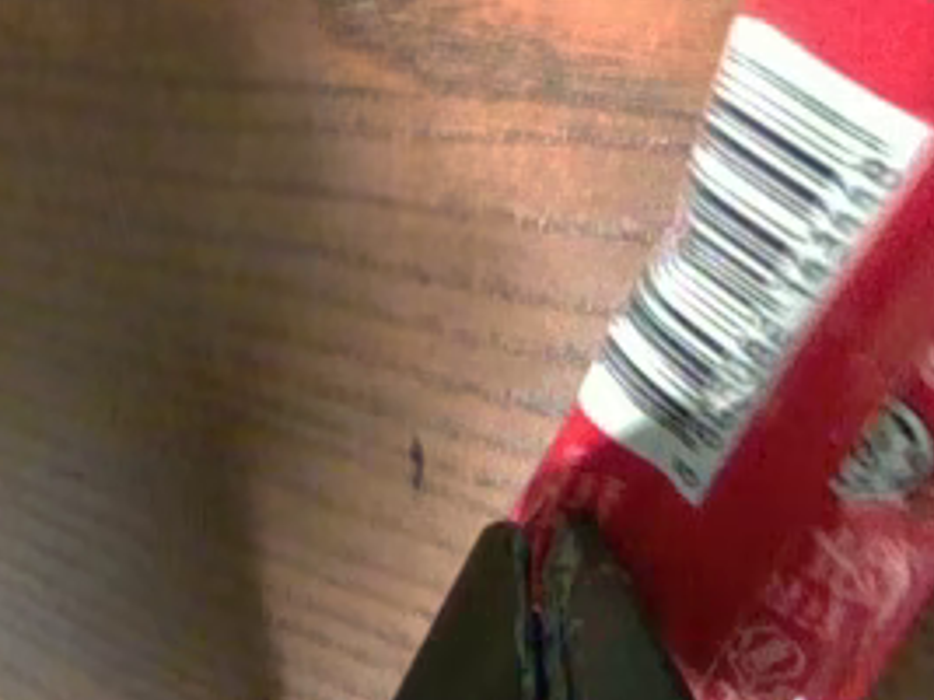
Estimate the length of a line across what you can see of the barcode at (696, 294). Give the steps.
True size: about 3.3 cm
Endpoints: (606, 432), (840, 75)
Size in pixels = sqrt((840 - 606)^2 + (432 - 75)^2) = 427 px
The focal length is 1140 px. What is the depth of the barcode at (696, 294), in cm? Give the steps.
Distance from the camera = focal length * true size / size in pixels = 1140 * 3.3 / 427 = 8.8 cm
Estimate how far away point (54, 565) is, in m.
0.140
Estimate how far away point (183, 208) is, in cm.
12.2
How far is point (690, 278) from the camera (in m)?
0.086
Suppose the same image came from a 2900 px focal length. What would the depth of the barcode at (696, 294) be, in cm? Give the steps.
Distance from the camera = focal length * true size / size in pixels = 2900 * 3.3 / 427 = 22.4 cm
